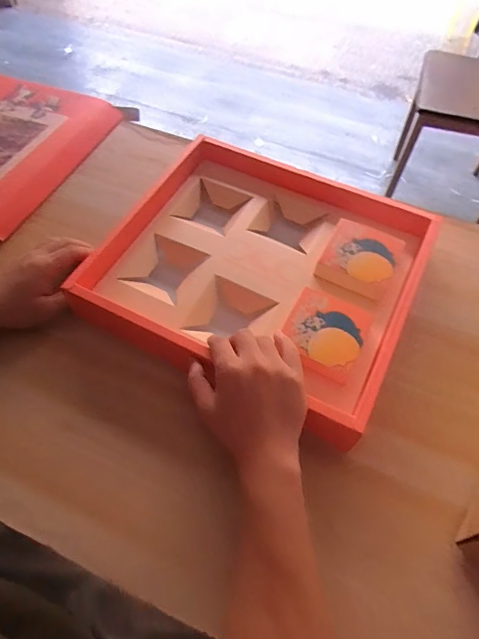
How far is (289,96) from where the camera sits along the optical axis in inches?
82.72

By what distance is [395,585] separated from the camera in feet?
1.31

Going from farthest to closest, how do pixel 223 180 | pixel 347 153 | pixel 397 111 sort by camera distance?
pixel 397 111 > pixel 347 153 > pixel 223 180

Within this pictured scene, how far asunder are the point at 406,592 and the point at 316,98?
217.3cm

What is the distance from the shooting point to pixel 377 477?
1.487 feet

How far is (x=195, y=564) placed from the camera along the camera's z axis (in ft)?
1.34

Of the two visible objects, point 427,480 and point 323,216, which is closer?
point 427,480

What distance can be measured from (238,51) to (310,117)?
71.5 cm

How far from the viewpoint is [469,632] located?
1.275ft

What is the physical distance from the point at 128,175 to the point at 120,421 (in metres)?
0.41

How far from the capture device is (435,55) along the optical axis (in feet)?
5.29

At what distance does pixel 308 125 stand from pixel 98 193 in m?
1.63

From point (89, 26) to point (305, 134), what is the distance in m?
1.39

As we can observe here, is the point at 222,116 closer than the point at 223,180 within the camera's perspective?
No

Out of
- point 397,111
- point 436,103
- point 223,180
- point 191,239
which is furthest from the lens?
point 397,111

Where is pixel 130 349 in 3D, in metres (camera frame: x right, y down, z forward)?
(-0.129, 0.035, 0.514)

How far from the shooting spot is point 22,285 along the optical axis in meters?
0.51

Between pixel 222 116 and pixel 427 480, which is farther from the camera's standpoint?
pixel 222 116

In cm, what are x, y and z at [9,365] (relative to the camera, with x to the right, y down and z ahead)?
(-26.8, 5.4, 50.5)

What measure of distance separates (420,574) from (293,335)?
25.2 cm

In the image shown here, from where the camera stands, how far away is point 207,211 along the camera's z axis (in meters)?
0.66

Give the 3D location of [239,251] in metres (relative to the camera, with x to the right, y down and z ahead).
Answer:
(0.000, -0.090, 0.580)

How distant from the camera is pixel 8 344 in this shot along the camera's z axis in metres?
0.51
